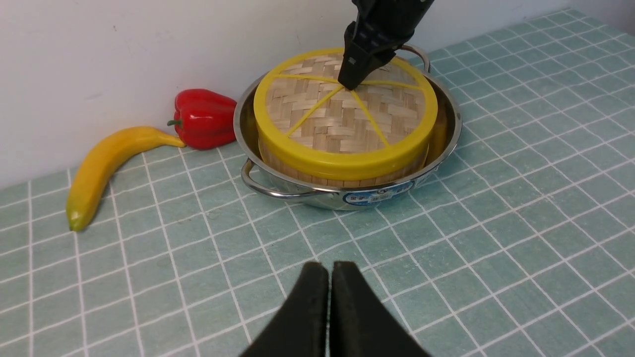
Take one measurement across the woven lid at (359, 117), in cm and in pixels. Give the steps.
Real size ≈ 20.7 cm
Endpoints: (254, 100), (431, 129)
Apparent size = √((431 - 254)² + (129 - 100)²) = 179 px
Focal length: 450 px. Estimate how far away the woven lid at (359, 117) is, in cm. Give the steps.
Distance = focal length · real size / apparent size = 450 · 20.7 / 179 = 52.0 cm
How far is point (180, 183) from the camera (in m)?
0.566
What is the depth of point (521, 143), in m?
0.618
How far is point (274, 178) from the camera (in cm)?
48.5
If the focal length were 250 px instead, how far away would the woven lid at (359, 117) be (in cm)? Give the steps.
Distance = focal length · real size / apparent size = 250 · 20.7 / 179 = 28.9 cm
